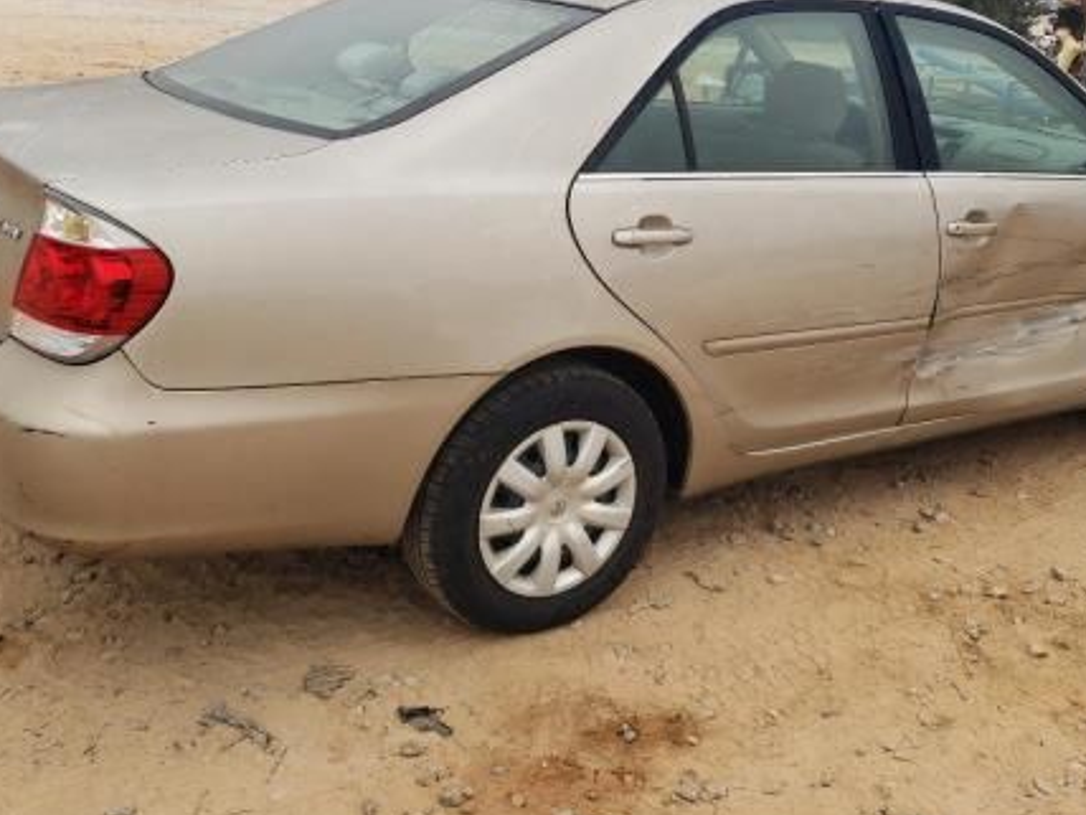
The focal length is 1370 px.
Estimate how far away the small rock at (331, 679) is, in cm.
314.1
